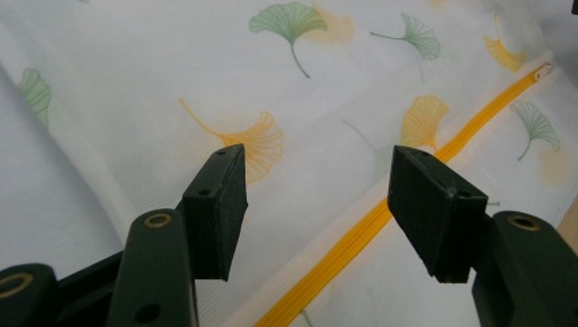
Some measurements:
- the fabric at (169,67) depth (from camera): 17.0 cm.
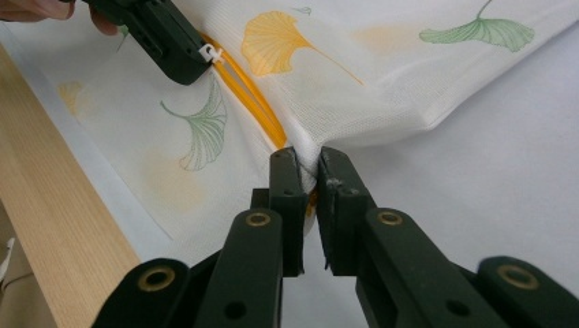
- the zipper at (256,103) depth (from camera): 13.6 cm.
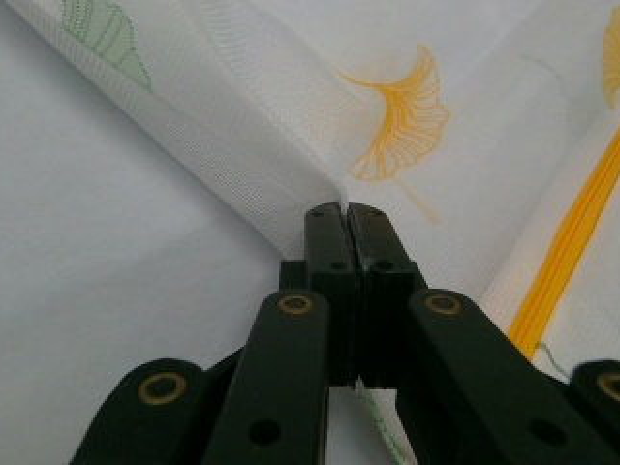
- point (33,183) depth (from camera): 10.1 cm.
